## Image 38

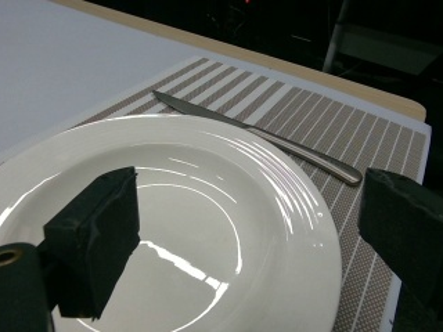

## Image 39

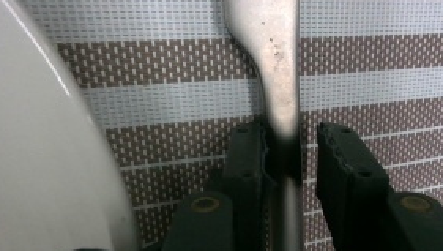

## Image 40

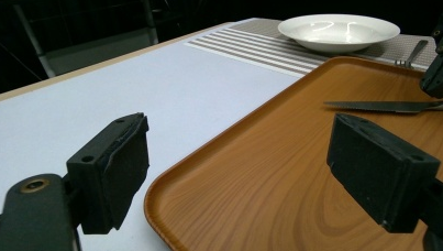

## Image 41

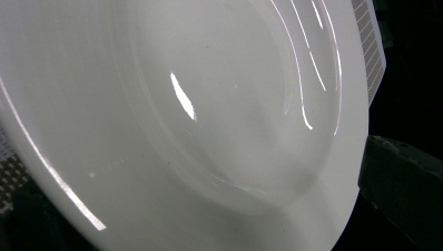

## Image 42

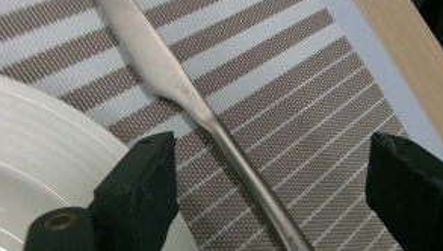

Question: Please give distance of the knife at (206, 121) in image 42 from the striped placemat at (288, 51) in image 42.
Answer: 7.3 centimeters.

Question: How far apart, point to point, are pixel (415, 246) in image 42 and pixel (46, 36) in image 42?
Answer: 17.0 centimeters.

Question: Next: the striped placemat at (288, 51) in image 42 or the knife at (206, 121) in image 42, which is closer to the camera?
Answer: The knife.

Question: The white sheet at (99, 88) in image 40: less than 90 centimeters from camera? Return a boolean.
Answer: True

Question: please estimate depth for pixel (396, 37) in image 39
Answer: 10.8 centimeters.

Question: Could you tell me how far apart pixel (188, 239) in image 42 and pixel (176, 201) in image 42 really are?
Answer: 2.1 centimeters.

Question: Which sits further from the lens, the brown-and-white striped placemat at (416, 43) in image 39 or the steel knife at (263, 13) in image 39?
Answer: The brown-and-white striped placemat.

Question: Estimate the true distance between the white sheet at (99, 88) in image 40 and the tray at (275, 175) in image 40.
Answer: 31.6 centimeters.

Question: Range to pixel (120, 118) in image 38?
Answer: 23.6 centimeters.

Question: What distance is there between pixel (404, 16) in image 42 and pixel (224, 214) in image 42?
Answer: 23.8 centimeters.

